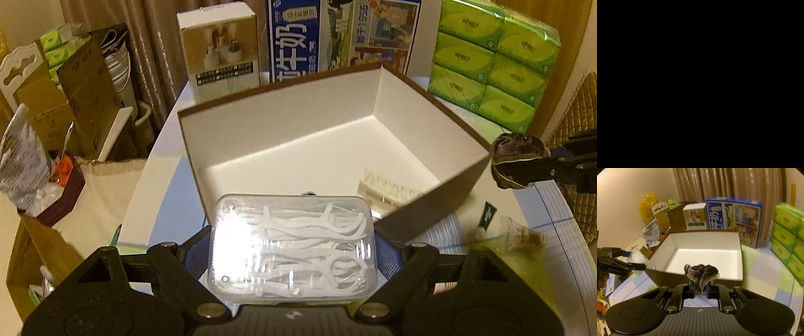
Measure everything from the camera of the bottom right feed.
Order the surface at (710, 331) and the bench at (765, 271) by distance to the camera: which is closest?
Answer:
The nearer one is the surface at (710, 331).
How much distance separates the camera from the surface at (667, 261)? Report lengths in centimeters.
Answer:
46.4 centimeters from the camera.
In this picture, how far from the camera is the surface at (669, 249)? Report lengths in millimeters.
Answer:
I'd say 479 millimeters.
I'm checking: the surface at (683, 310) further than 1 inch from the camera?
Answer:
yep
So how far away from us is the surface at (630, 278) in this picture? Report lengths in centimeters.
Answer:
43.1 centimeters from the camera.
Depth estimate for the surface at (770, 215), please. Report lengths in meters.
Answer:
Depth: 0.916 meters.
